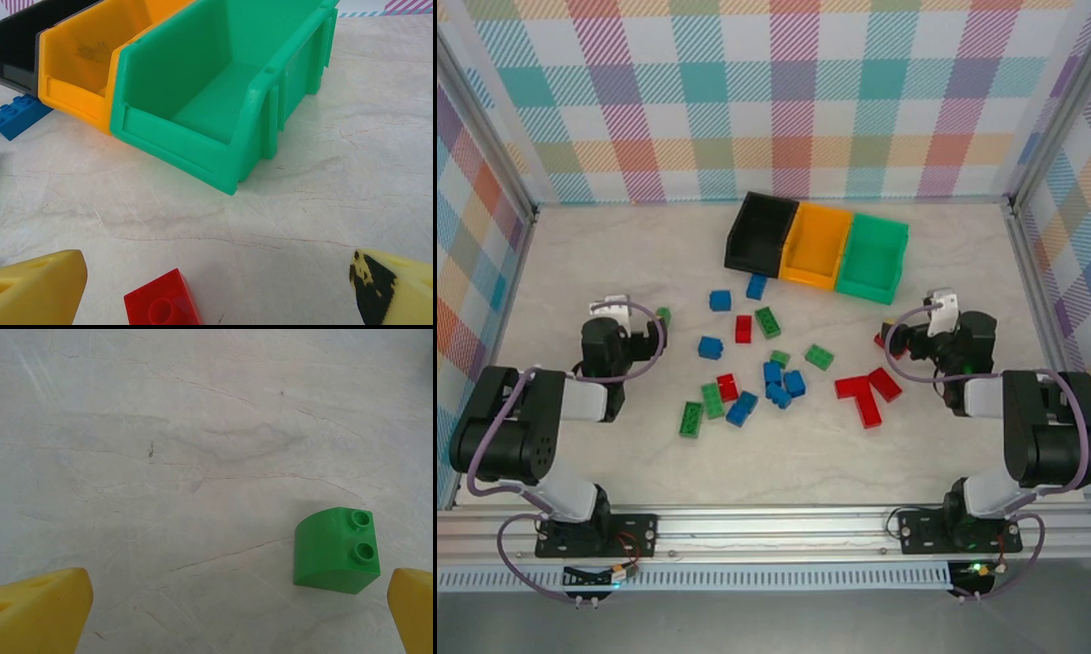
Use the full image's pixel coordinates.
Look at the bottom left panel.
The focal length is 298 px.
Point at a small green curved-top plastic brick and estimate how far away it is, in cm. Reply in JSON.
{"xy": [336, 550], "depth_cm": 13.1}
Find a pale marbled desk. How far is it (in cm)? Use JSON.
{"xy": [190, 443], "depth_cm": 20.2}
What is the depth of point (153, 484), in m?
0.179
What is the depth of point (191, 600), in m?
0.140
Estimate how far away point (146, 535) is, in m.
0.159
